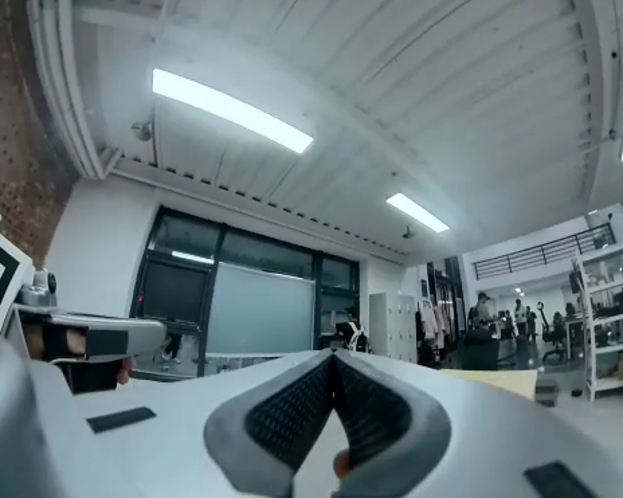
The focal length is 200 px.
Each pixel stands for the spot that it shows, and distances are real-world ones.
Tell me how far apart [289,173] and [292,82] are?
3.873 ft

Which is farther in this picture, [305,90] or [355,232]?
[355,232]

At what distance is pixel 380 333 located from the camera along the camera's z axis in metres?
3.087

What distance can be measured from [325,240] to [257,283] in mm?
1273

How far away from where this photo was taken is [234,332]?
2638mm

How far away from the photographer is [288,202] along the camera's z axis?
2.833 metres

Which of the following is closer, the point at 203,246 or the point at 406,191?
the point at 406,191

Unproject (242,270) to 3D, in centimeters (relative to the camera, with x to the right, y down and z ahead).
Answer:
(-101.2, 31.1, 293.4)

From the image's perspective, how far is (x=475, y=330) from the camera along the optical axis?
6.174ft

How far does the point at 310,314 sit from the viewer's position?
3.281 metres

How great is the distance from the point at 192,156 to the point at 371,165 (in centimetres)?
198.0

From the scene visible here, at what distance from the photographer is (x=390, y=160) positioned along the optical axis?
1887 mm

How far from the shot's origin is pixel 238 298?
2.796 meters

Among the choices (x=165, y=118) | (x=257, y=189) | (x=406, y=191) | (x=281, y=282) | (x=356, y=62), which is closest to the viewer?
(x=356, y=62)

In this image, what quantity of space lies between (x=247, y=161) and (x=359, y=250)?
7.872 ft

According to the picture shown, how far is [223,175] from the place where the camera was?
2.362 m

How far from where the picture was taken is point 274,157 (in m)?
2.054

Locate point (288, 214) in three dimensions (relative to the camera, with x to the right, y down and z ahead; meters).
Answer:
(-0.358, -0.525, 3.058)

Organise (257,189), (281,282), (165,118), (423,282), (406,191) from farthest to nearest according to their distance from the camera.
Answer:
(423,282) → (281,282) → (257,189) → (406,191) → (165,118)

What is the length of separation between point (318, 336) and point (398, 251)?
2493 mm

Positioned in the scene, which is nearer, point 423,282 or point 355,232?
point 355,232

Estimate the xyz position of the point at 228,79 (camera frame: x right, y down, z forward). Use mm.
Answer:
(-662, -1282, 1265)

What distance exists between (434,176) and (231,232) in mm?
2812
